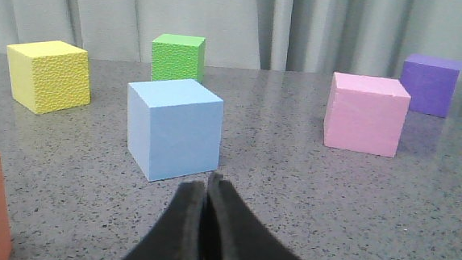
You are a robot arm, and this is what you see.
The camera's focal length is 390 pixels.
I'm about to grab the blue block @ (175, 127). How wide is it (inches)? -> ~3.2 in.
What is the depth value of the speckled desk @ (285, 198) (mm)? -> ~293 mm.
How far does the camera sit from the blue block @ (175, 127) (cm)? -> ~29.3 cm.
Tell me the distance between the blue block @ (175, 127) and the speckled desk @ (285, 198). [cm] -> ~9.7 cm.
